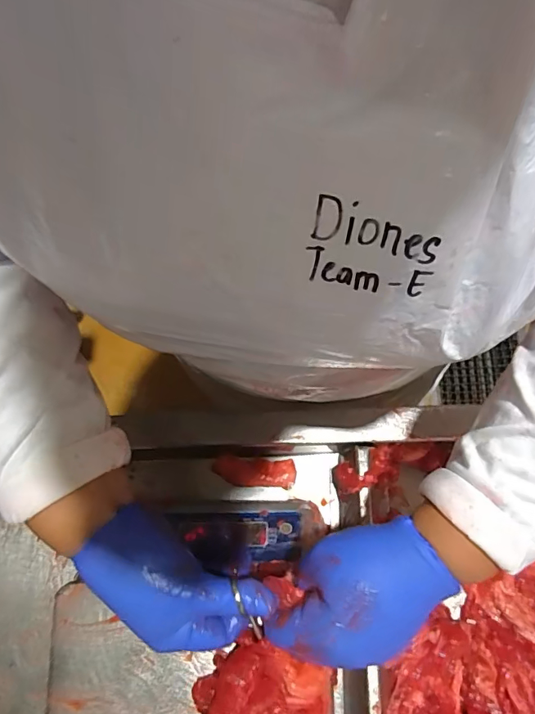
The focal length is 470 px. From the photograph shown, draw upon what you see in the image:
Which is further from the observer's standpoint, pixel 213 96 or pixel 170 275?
pixel 170 275

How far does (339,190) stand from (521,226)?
7.4 centimetres

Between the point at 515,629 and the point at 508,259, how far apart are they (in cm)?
41.8

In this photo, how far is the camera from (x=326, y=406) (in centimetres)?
49.5

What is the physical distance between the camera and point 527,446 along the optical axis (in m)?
0.255

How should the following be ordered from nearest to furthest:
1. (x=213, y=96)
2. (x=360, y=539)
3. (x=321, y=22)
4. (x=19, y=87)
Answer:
1. (x=321, y=22)
2. (x=213, y=96)
3. (x=19, y=87)
4. (x=360, y=539)

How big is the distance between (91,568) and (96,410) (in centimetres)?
10.5

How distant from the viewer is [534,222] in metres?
0.189

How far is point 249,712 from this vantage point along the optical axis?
293 millimetres

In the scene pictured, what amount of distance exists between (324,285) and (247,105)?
75 millimetres

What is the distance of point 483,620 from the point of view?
1.419ft

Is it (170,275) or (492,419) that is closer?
(170,275)

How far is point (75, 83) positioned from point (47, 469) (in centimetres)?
20.1

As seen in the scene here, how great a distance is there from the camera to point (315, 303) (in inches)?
9.06

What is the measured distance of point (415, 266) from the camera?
200 millimetres

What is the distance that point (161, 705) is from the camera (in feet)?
1.074

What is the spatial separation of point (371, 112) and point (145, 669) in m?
0.389

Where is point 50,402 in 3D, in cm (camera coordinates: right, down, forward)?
(-13.6, 3.3, 30.5)

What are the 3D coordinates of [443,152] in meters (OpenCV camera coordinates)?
(0.060, -0.066, 0.171)

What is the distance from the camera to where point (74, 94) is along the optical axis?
192 millimetres

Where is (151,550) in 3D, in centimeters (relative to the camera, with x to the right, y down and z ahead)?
(-7.4, 12.7, 29.0)

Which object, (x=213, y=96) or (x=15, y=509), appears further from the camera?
(x=15, y=509)

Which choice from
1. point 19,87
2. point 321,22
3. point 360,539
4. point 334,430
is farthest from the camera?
point 334,430
